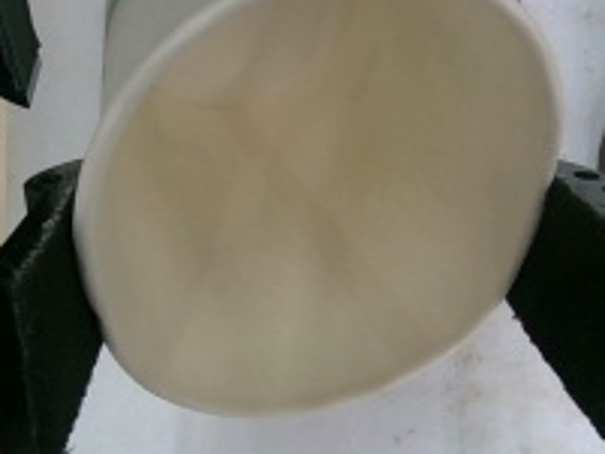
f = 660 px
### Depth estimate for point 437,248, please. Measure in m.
0.105 meters.

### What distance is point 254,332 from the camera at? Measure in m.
I'd say 0.102 meters.

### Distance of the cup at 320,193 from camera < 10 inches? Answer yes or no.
Yes.

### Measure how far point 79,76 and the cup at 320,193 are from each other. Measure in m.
About 0.117 meters apart.

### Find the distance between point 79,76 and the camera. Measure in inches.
The depth is 8.0 inches.

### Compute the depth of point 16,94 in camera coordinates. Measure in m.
The depth is 0.113 meters.

